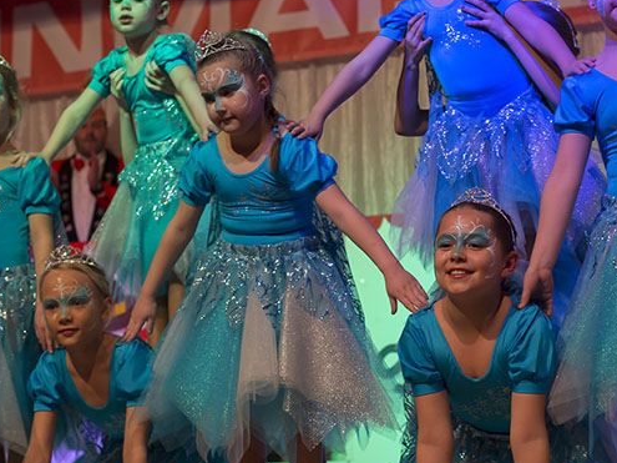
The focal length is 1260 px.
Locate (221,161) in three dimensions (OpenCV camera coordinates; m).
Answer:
(-0.22, -0.18, 3.25)

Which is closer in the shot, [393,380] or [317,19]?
[393,380]

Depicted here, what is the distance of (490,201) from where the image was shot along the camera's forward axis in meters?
2.86

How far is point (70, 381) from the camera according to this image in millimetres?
3445

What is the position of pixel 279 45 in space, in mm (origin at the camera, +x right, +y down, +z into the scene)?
(-145, -943, 6381)

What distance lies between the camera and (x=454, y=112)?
334 centimetres

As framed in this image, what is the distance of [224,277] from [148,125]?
85cm

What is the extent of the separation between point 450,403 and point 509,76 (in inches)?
36.0

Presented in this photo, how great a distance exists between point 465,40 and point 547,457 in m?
1.20

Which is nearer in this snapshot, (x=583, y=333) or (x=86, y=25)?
(x=583, y=333)

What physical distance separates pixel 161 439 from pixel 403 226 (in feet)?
2.81

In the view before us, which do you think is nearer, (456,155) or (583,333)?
(583,333)

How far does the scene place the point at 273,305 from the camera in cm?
310

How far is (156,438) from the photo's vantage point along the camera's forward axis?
322 centimetres

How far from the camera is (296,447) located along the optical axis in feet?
10.1

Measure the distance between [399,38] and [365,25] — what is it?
2.74 m

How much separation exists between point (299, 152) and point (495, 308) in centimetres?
68

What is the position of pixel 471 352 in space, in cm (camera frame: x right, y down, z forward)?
(37, 27, 281)

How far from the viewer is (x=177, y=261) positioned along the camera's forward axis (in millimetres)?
3613

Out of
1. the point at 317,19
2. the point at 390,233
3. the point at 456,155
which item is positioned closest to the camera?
the point at 456,155

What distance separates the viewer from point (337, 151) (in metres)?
6.42

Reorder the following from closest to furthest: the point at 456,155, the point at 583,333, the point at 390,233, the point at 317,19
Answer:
the point at 583,333
the point at 456,155
the point at 390,233
the point at 317,19

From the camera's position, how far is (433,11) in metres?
3.43
